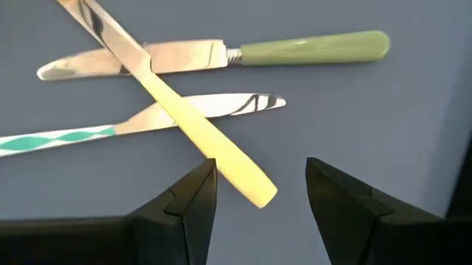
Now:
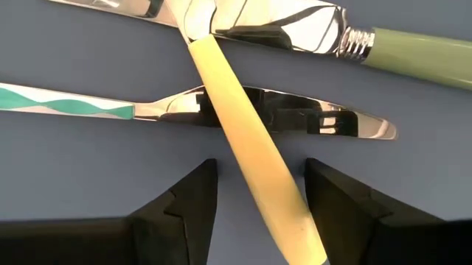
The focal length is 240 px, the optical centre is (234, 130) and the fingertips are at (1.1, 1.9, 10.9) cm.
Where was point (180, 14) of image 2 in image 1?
[131, 67]
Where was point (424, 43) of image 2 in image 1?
[274, 45]
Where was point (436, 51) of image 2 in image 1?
[281, 48]
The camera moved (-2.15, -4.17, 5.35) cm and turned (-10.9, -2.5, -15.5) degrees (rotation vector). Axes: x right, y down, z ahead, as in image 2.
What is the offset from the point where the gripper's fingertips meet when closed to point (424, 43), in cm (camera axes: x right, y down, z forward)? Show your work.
In image 1: (274, 45)
Lens distortion: small
With the camera's turn undone = (274, 45) rotated by (10.9, 2.5, 15.5) degrees = (319, 6)
Parallax in x = 319 - 424 = -105 px
Pixels from centre = 319 - 234 = 85 px
Depth = (focal length * move right - pixels from centre * move ahead) / parallax = (240 * (-2.15) - 85 * 5.35) / (-105) = (-516 - 454.75) / (-105) = -970.75 / (-105) = 9.2 cm
Right of the camera = (x - centre x) * depth / focal length = (424 - 234) * 9.2 / 240 = 7.3 cm
Down from the camera = (y - centre y) * depth / focal length = (43 - 130) * 9.2 / 240 = -3.3 cm
Offset = (right, down, depth) - fingertips = (7.3, -3.3, 9.2) - (1.1, 1.9, 10.9) = (6.2, -5.2, -1.7) cm
If I closed now, would that point be between the fingertips? no
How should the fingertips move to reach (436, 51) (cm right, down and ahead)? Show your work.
In image 1: (281, 48)
Lens distortion: small
With the camera's turn undone = (281, 48) rotated by (10.9, 2.5, 15.5) degrees = (325, 11)
Parallax in x = 325 - 436 = -111 px
Pixels from centre = 325 - 234 = 91 px
Depth = (focal length * move right - pixels from centre * move ahead) / parallax = (240 * (-2.15) - 91 * 5.35) / (-111) = (-516 - 486.85) / (-111) = -1002.85 / (-111) = 9.0 cm
Right of the camera = (x - centre x) * depth / focal length = (436 - 234) * 9.0 / 240 = 7.6 cm
Down from the camera = (y - centre y) * depth / focal length = (51 - 130) * 9.0 / 240 = -3.0 cm
Offset = (right, down, depth) - fingertips = (7.6, -3.0, 9.0) - (1.1, 1.9, 10.9) = (6.5, -4.9, -1.9) cm
If I closed now, would that point be between the fingertips? no
